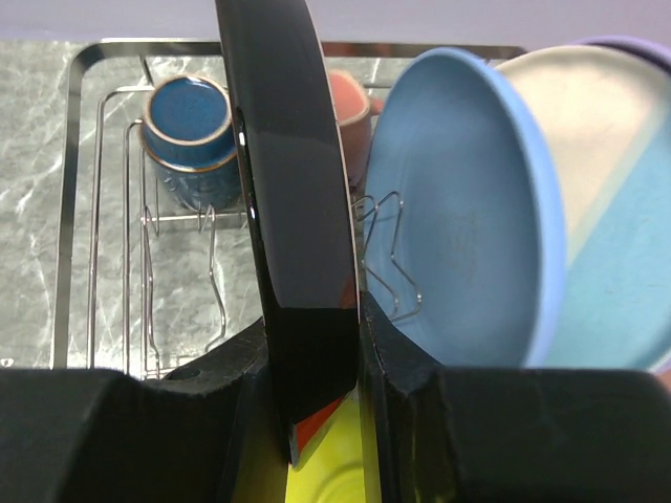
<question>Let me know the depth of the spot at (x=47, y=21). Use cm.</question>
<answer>approximately 34.7 cm</answer>
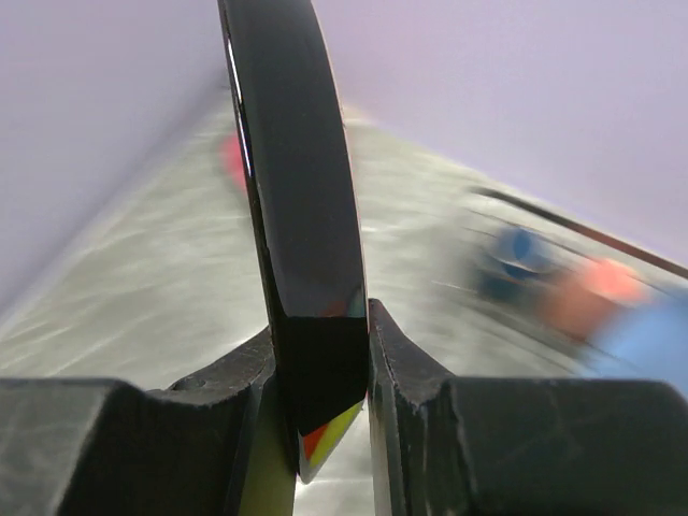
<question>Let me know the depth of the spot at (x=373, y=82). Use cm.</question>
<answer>approximately 56.3 cm</answer>
